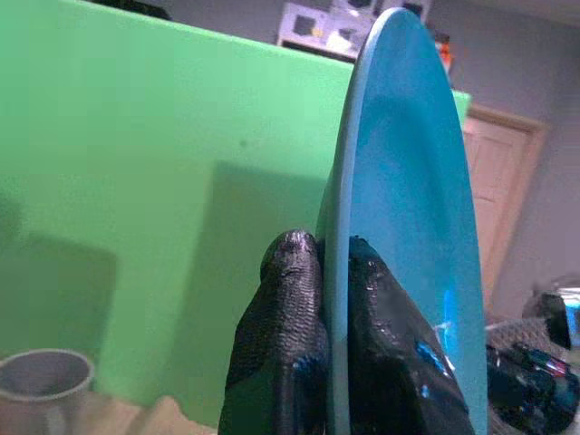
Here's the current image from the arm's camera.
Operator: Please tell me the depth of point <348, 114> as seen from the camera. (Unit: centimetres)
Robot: 8 cm
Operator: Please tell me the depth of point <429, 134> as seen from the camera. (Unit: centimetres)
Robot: 19 cm
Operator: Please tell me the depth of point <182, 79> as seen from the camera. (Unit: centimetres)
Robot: 43 cm
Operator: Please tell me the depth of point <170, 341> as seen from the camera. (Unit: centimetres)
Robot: 45 cm
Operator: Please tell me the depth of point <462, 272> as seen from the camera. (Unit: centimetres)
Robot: 22 cm
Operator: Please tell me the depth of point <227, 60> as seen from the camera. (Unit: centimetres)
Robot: 43 cm
